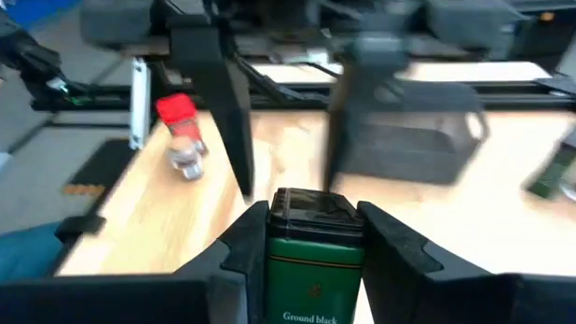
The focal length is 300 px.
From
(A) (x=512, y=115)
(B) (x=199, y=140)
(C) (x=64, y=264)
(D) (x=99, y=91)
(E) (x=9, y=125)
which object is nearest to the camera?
(C) (x=64, y=264)

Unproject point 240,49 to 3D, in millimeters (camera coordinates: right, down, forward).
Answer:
(-24, -56, 152)

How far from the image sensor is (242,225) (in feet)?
0.274

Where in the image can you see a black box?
(405, 142)

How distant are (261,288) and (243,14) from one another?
11.5 cm

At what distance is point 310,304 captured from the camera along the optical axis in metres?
0.084

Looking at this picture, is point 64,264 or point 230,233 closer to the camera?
point 230,233

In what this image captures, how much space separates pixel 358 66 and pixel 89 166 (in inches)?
79.31

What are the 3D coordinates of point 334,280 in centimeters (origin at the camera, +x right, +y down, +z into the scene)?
(1.3, 3.2, 8.4)

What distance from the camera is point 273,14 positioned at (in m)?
0.132

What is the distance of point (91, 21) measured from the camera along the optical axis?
124 mm

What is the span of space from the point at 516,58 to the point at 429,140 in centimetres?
203.8

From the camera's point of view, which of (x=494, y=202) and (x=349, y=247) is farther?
(x=494, y=202)

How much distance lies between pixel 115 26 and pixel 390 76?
0.120 metres

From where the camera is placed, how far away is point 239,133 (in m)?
0.151

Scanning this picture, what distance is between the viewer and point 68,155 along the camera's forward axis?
6.072ft

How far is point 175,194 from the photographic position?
1.384ft

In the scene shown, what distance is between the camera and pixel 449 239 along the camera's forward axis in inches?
13.58
